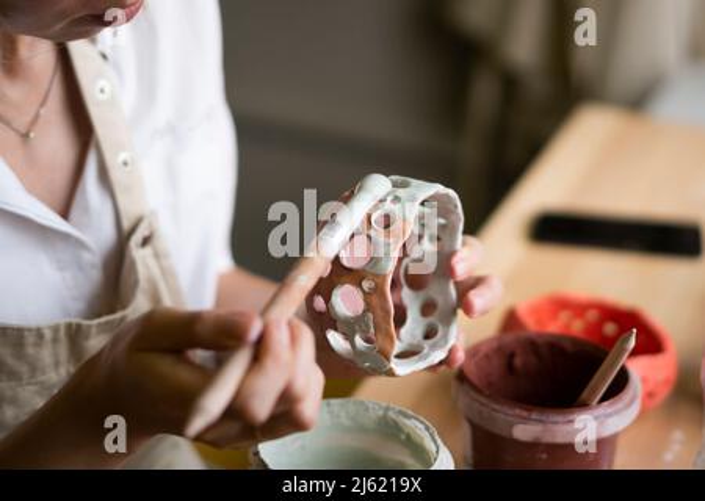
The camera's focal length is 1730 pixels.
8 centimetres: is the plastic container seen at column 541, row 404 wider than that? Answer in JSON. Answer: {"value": true}
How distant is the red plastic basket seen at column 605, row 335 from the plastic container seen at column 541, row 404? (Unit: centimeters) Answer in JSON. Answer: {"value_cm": 13.2}
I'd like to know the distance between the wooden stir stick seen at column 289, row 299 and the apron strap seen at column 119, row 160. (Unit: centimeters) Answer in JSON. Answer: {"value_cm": 31.3}
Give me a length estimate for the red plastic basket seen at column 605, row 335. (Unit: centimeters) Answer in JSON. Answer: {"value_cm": 11.2}
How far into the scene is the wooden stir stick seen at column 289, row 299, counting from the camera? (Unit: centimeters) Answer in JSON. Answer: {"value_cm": 79.8}
